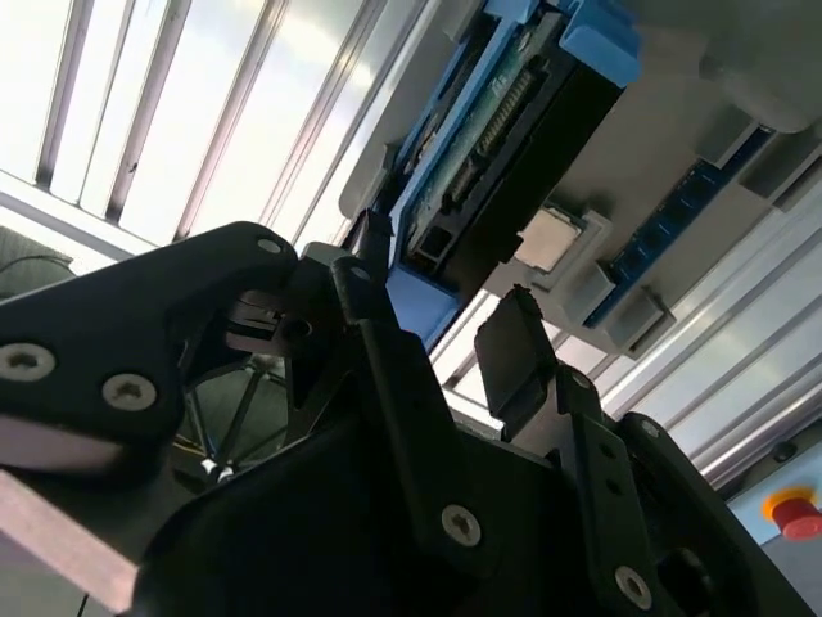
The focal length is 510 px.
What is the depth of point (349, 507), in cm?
6.8
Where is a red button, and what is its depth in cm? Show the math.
Pixel: (798, 517)
Endpoints: (796, 499), (796, 540)
Span in the image = 540 − 499 = 41 px
Real span ≈ 2.9 cm
Distance from the camera = focal length × real span / span in the image = 510 × 2.9 / 41 = 36.1 cm
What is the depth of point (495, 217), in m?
0.130
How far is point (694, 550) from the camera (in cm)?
9.2
